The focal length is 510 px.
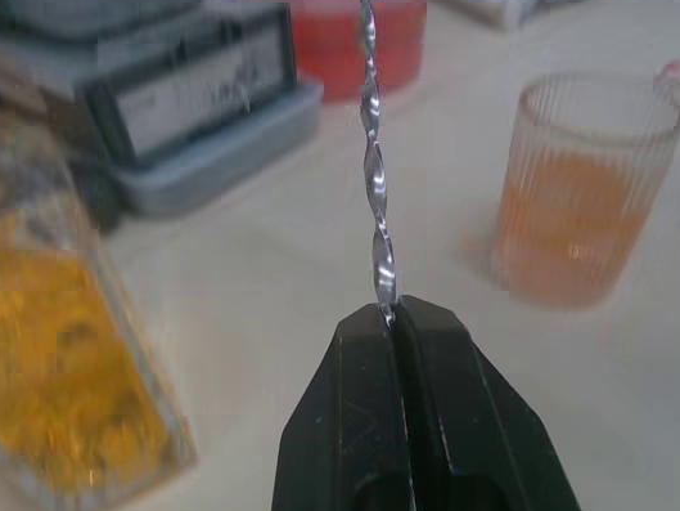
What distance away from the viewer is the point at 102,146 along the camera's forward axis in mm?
293

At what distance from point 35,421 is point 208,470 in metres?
0.08

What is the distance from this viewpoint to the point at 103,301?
0.16 metres

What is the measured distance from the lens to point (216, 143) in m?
0.33

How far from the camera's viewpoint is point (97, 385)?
0.506 feet

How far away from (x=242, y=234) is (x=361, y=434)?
268 millimetres

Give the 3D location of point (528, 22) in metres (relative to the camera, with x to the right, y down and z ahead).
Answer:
(0.211, -0.260, 0.568)

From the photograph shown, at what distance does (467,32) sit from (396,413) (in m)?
0.57

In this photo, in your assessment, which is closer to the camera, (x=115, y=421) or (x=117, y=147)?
(x=115, y=421)

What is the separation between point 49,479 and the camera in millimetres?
158

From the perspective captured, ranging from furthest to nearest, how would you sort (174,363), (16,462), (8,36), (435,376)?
(8,36), (174,363), (16,462), (435,376)

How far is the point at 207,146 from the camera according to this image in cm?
33.1

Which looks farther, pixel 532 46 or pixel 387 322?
pixel 532 46

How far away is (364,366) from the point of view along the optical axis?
71mm

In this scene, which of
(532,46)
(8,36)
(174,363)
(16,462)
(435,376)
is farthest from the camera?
(532,46)

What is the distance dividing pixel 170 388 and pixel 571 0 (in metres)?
0.62

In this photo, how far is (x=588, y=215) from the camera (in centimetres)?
21.6

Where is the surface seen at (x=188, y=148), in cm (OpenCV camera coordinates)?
(-9.8, -6.9, 33.1)

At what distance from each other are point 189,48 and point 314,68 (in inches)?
5.00

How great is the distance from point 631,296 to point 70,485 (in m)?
0.26

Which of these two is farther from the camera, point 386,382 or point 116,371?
point 116,371

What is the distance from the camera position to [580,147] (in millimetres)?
202

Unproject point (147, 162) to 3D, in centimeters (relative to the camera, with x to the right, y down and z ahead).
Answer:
(-11.9, -5.7, 31.6)
